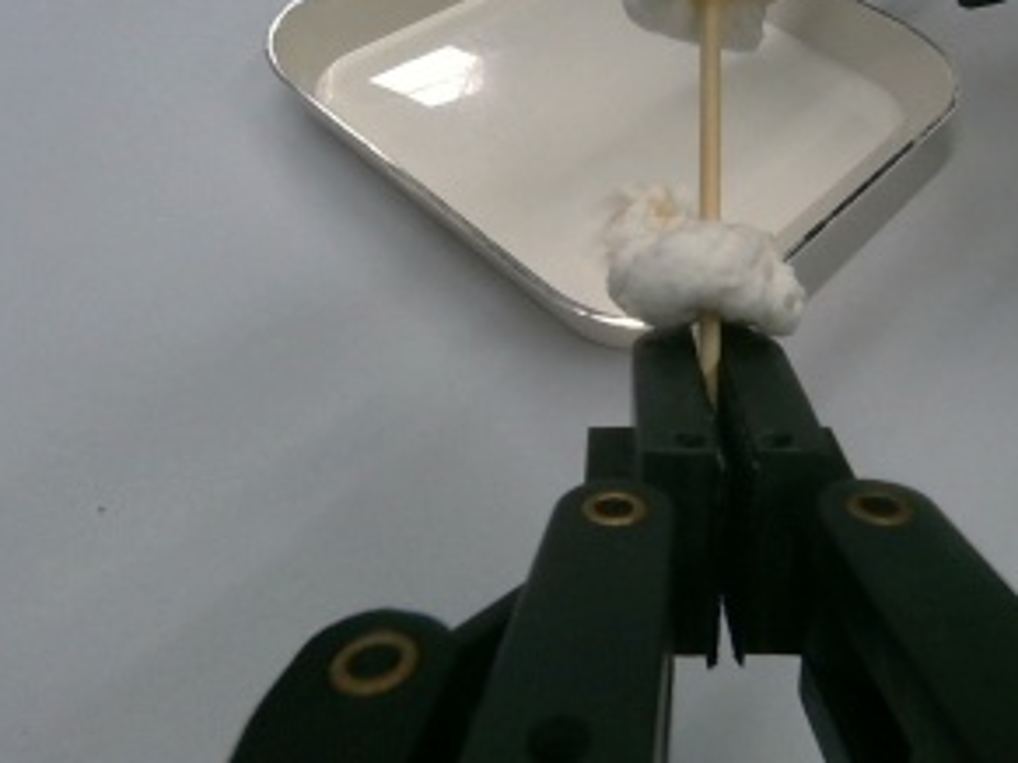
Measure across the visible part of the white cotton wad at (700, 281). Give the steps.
Actual size ≈ 1.2 cm
Endpoints: (681, 323), (726, 224)
Size in pixels = √((726 - 681)² + (323 - 224)²) = 109 px
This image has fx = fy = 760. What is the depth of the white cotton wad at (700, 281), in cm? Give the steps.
Distance = focal length · actual size / size in pixels = 760 · 1.2 / 109 = 8.4 cm
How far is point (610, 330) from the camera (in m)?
0.16
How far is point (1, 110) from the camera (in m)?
0.20
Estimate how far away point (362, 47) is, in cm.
22.2
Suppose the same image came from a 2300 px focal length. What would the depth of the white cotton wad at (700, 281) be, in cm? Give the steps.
Distance = focal length · actual size / size in pixels = 2300 · 1.2 / 109 = 25.3 cm
